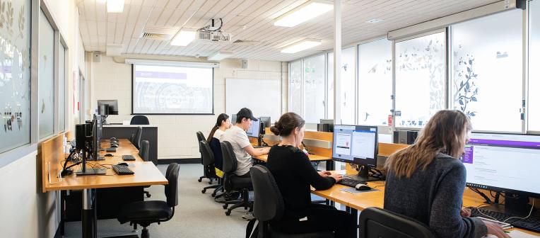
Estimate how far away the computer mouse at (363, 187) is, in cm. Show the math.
Edge pixels: (354, 187), (371, 188)
Real size: about 11.7 cm
Size in pixels = sqrt((371 - 354)^2 + (188 - 187)^2) = 17 px
Focal length: about 400 px
Depth = focal length * real size / size in pixels = 400 * 11.7 / 17 = 275.3 cm
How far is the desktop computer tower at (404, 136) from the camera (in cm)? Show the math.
Edge pixels: (393, 135), (417, 137)
Real size: about 21.3 cm
Size in pixels = sqrt((417 - 393)^2 + (137 - 135)^2) = 24 px
Depth = focal length * real size / size in pixels = 400 * 21.3 / 24 = 355.0 cm
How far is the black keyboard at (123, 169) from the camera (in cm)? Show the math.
Edge pixels: (113, 170), (133, 171)
Real size: about 16.6 cm
Size in pixels = sqrt((133 - 113)^2 + (171 - 170)^2) = 20 px
Depth = focal length * real size / size in pixels = 400 * 16.6 / 20 = 332.0 cm
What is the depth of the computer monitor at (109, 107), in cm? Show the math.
Edge pixels: (97, 107), (117, 107)
Real size: about 36.9 cm
Size in pixels = 117 - 97 = 20 px
Depth = focal length * real size / size in pixels = 400 * 36.9 / 20 = 738.0 cm
